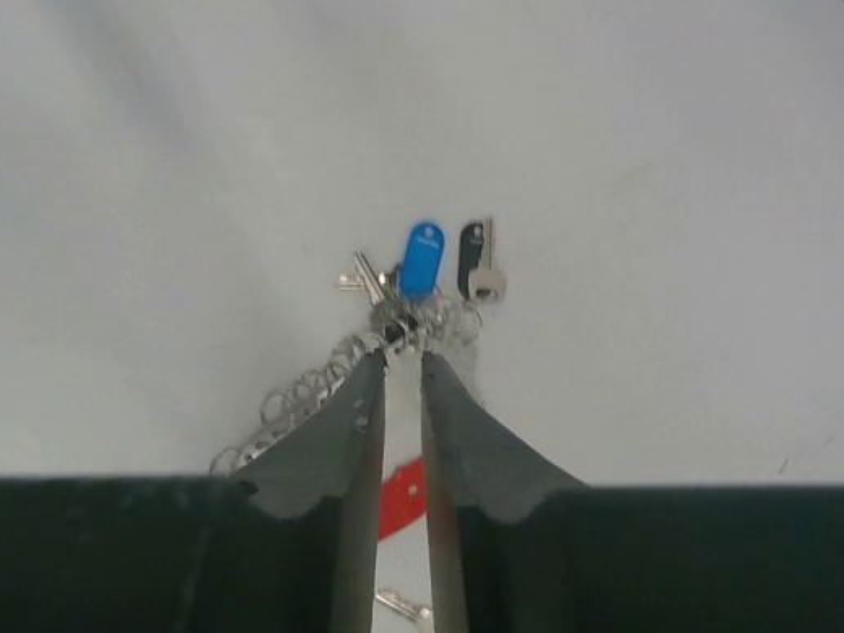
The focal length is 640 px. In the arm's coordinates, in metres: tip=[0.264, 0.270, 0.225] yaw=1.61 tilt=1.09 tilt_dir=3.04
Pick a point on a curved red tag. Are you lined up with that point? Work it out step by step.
Curved red tag: at (402, 498)
Going straight down, the gripper lands at: (307, 393)
Offset right in the image: about 0.054 m
Offset up in the image: about -0.058 m
Image right, in the arm's axes = (cos(yaw), sin(yaw)) = (cos(1.61), sin(1.61)) = (-0.039, 0.999)
Image up, in the arm's axes = (-sin(yaw), cos(yaw)) = (-0.999, -0.039)
Move = offset right * image right + offset up * image up = 0.054 * (-0.039, 0.999) + (-0.058) * (-0.999, -0.039) = (0.056, 0.056) m
New position = tip + move = (0.264, 0.270) + (0.056, 0.056) = (0.320, 0.326) m
Distance to move = sqrt(0.056^2 + 0.056^2) = 0.079 m
Lined up (within 0.02 m)? 0.079 >= 0.02, so no
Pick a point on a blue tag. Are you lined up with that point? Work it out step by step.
Blue tag: at (417, 279)
Going straight down, the gripper lands at: (307, 393)
Offset right in the image: about 0.063 m
Offset up in the image: about 0.067 m
Image right, in the arm's axes = (cos(yaw), sin(yaw)) = (cos(1.61), sin(1.61)) = (-0.039, 0.999)
Image up, in the arm's axes = (-sin(yaw), cos(yaw)) = (-0.999, -0.039)
Move = offset right * image right + offset up * image up = 0.063 * (-0.039, 0.999) + 0.067 * (-0.999, -0.039) = (-0.069, 0.060) m
New position = tip + move = (0.264, 0.270) + (-0.069, 0.060) = (0.195, 0.330) m
Distance to move = sqrt((-0.069)^2 + 0.060^2) = 0.091 m
Lined up (within 0.02 m)? 0.091 >= 0.02, so no
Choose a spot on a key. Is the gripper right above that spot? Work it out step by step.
Key: at (487, 279)
Going straight down, the gripper lands at: (307, 393)
Offset right in the image: about 0.109 m
Offset up in the image: about 0.070 m
Image right, in the arm's axes = (cos(yaw), sin(yaw)) = (cos(1.61), sin(1.61)) = (-0.039, 0.999)
Image up, in the arm's axes = (-sin(yaw), cos(yaw)) = (-0.999, -0.039)
Move = offset right * image right + offset up * image up = 0.109 * (-0.039, 0.999) + 0.070 * (-0.999, -0.039) = (-0.074, 0.106) m
New position = tip + move = (0.264, 0.270) + (-0.074, 0.106) = (0.190, 0.376) m
Distance to move = sqrt((-0.074)^2 + 0.106^2) = 0.129 m
Lined up (within 0.02 m)? 0.129 >= 0.02, so no
